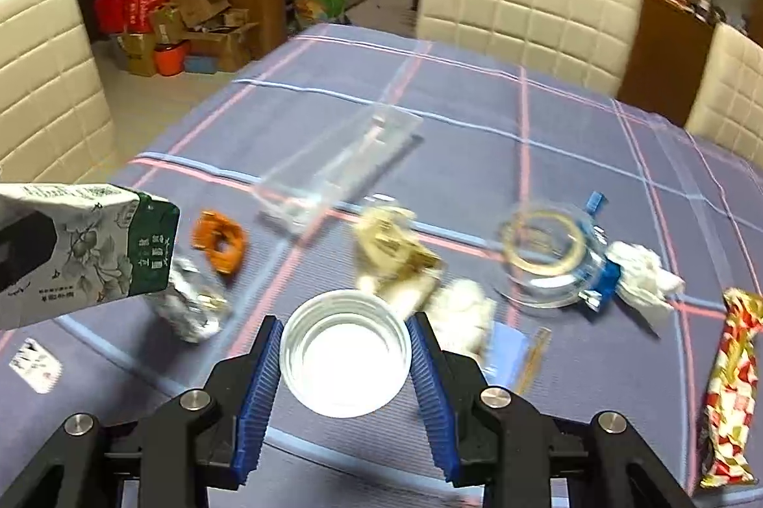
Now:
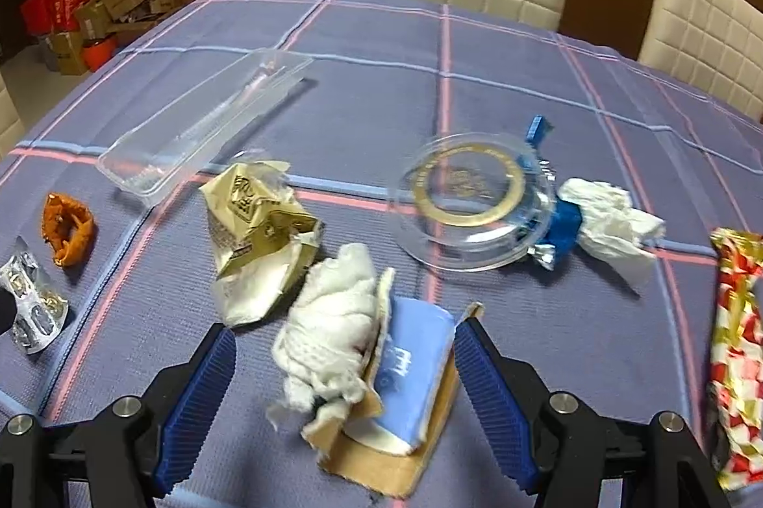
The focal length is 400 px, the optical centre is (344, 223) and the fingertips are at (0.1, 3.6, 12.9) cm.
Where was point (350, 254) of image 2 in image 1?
[467, 287]
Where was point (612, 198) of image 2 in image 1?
[645, 260]
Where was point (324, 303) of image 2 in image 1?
[456, 320]
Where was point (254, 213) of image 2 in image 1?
[398, 251]
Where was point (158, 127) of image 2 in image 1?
[298, 166]
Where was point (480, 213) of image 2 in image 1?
[549, 264]
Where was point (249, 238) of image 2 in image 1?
[396, 269]
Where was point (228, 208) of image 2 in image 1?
[373, 244]
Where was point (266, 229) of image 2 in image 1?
[407, 264]
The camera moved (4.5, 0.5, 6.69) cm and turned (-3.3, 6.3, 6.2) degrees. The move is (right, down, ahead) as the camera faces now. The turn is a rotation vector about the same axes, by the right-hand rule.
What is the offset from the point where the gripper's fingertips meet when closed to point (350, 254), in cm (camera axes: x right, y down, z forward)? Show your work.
Match in image 1: (467, 287)
Lens distortion: too large to triangulate
Depth by eye ≈ 14.8 cm
Right of the camera = (x - centre x) × depth / focal length = (350 - 344) × 14.8 / 400 = 0.2 cm
Down from the camera = (y - centre y) × depth / focal length = (254 - 223) × 14.8 / 400 = 1.1 cm
Offset = (right, down, depth) - fingertips = (0.2, 1.1, 14.8) - (0.1, 3.6, 12.9) = (0.1, -2.5, 1.9) cm
Between the fingers? no
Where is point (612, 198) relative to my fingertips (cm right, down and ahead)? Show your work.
Match in image 1: (645, 260)
Lens distortion: too large to triangulate
Depth by eye ≈ 18.3 cm
Right of the camera ≈ 14.7 cm
Down from the camera ≈ -1.4 cm
Offset = (right, down, depth) - fingertips = (14.7, -1.4, 18.3) - (0.1, 3.6, 12.9) = (14.6, -5.0, 5.4) cm
Between the fingers? no
